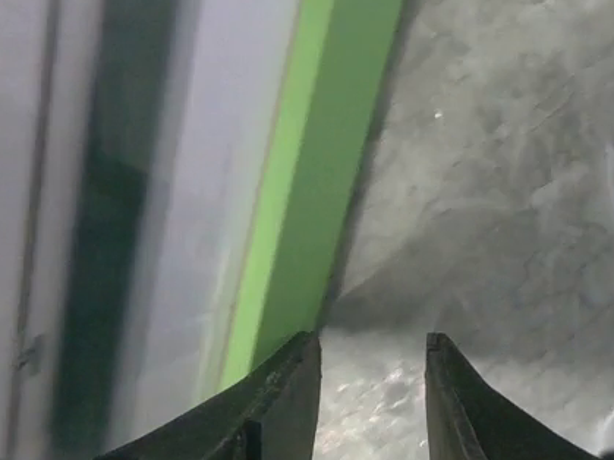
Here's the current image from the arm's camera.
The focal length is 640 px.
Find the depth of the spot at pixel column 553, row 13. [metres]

About 0.123 metres

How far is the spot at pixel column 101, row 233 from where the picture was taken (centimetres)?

About 17.3 centimetres

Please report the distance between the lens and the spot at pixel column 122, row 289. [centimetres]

About 17.4 centimetres

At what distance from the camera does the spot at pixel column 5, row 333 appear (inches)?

About 7.5 inches

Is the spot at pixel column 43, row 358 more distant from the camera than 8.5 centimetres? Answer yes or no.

Yes

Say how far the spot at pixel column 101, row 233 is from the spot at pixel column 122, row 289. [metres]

About 0.015 metres

